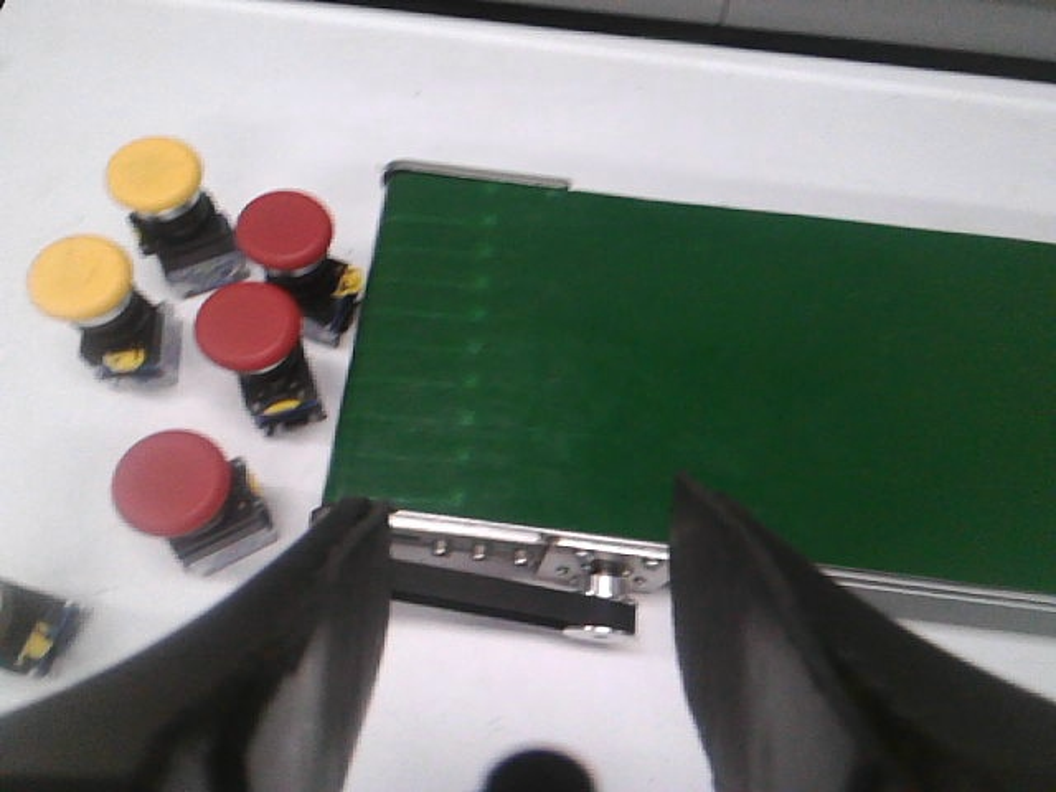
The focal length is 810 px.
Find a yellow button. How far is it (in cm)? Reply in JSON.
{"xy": [155, 172], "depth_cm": 32.9}
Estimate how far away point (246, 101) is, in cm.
44.4
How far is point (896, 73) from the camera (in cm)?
47.8
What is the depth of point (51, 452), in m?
0.355
